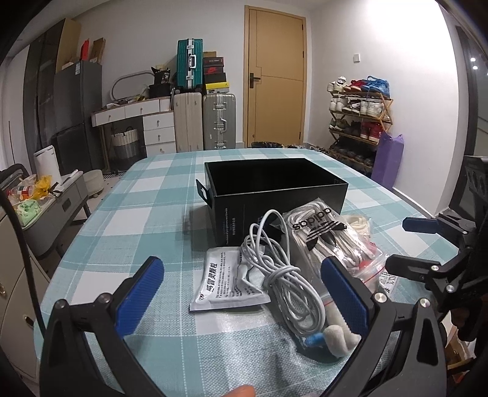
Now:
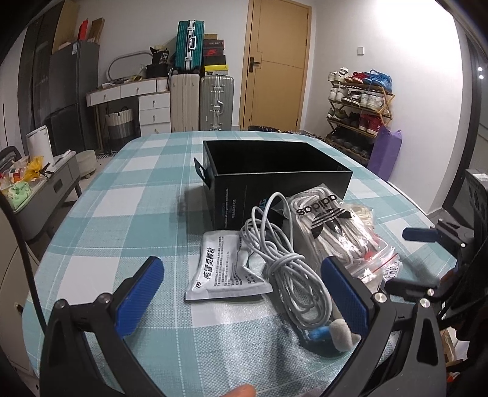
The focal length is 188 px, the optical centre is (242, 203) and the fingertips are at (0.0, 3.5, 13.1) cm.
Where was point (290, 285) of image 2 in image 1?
[287, 296]
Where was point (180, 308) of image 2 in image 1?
[185, 318]
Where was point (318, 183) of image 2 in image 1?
[314, 198]
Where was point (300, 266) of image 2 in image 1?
[296, 278]
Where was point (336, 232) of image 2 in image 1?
[330, 243]
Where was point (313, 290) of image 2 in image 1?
[308, 300]
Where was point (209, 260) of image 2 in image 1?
[212, 274]
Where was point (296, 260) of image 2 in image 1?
[291, 272]
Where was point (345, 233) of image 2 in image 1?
[339, 245]
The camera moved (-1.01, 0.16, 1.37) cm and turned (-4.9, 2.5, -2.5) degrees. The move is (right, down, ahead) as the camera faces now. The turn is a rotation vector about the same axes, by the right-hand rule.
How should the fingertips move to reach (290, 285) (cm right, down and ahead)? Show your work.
In image 1: (287, 296)
Lens distortion: noticeable, but triangulation still works here
Without the rotation = (287, 296) rotated by (4.9, -2.5, 2.5) degrees = (273, 278)
Parallax in x = 273 − 290 = -17 px
Pixels from centre = 273 − 242 = 31 px
Depth = (focal length × move right − pixels from centre × move ahead) / parallax = (188 × (-1.01) − 31 × 1.37) / (-17) = (-189.88 − 42.47) / (-17) = -232.35 / (-17) = 13.7 cm
Right of the camera ≈ 3.8 cm
Down from the camera ≈ 6.6 cm
From the fingertips = (right, down, depth) − fingertips = (3.8, 6.6, 13.7) − (0.0, 3.5, 13.1) = (3.8, 3.1, 0.6) cm
If I closed now, would that point be between the fingertips? no
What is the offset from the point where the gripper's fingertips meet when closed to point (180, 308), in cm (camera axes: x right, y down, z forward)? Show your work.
In image 1: (185, 318)
Lens distortion: too large to triangulate
Depth ≈ 13.0 cm
Right of the camera ≈ -5.0 cm
Down from the camera ≈ 8.6 cm
From the fingertips = (right, down, depth) − fingertips = (-5.0, 8.6, 13.0) − (0.0, 3.5, 13.1) = (-5.0, 5.1, -0.1) cm
If I closed now, would that point be between the fingertips? no
